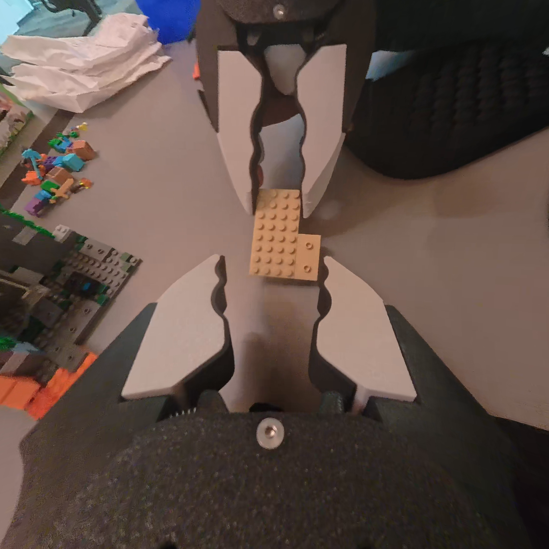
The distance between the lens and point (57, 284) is 0.208 metres.
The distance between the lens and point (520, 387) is 0.121 metres.
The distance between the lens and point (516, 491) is 0.093 metres.
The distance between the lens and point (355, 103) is 0.131 metres.
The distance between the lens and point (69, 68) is 0.350 metres.
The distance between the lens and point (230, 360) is 0.076 metres.
